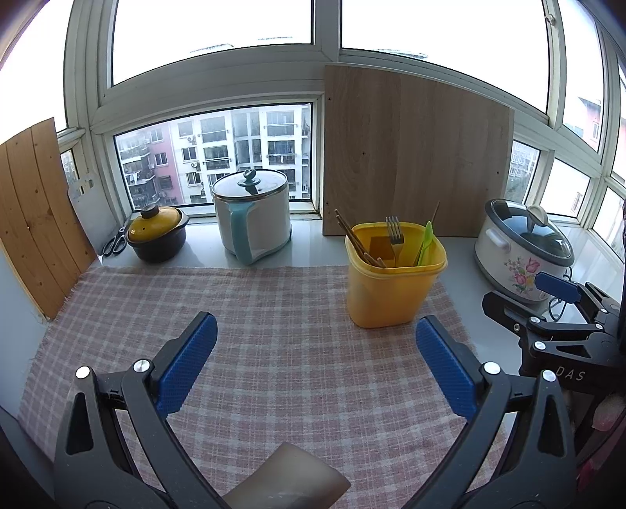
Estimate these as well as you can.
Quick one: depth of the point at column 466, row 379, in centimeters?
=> Roughly 5.9 cm
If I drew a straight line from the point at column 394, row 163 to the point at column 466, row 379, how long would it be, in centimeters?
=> Roughly 53.9 cm
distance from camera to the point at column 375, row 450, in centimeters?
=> Roughly 21.7 cm
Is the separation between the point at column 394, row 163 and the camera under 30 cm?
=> No
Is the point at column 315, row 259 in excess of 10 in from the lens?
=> Yes
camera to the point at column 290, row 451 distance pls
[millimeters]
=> Roughly 217 mm
